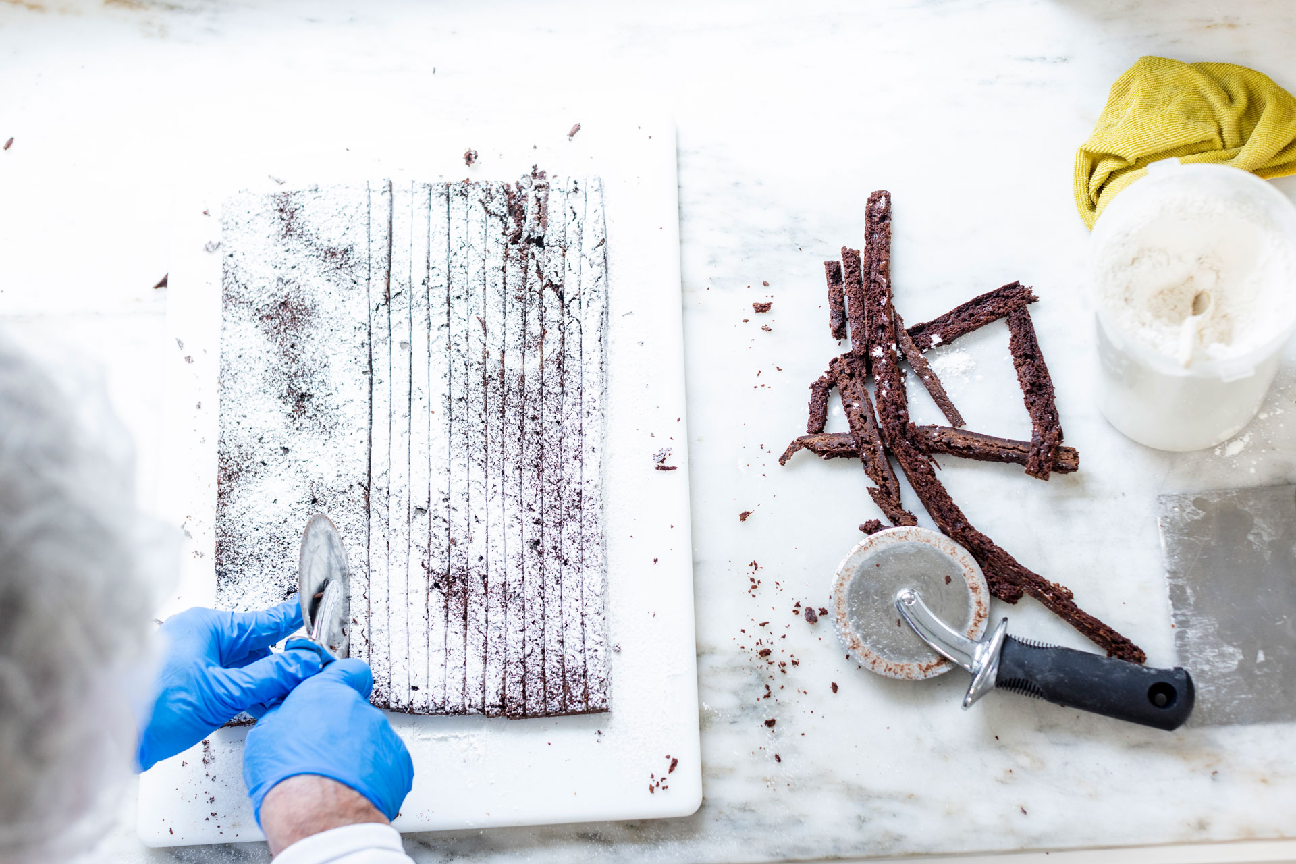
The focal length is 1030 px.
Operator: the chocolate cake strip located at column 534, row 453 further than 100 centimetres from cam
Robot: no
Operator: the white plastic cutting board located at column 636, row 505 further than 100 centimetres from cam
Robot: no
Operator: the pizza cutter located at column 946, row 631 further than 100 centimetres from cam
Robot: no
Operator: the blue latex glove located at column 221, row 673 further than 27 centimetres from cam
Robot: yes
Operator: the spot at pixel column 678, row 651 further than 100 centimetres from cam
Robot: no
Operator: the spot at pixel column 805, row 552 further than 100 centimetres from cam
Robot: no
Operator: distance camera the spot at pixel column 764, row 111
Reply in plain English.
Robot: The spot at pixel column 764, row 111 lies at roughly 66.9 centimetres from the camera.
Operator: Let me know the depth of the spot at pixel column 489, row 289. Reply in plain English.
Robot: Looking through the camera, the spot at pixel column 489, row 289 is about 63.4 centimetres away.
